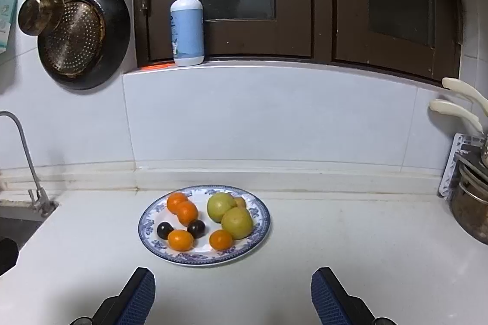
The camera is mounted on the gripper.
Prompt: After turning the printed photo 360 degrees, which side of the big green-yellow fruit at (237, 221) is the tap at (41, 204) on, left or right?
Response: left

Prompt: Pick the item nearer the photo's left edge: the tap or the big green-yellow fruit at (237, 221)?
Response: the tap

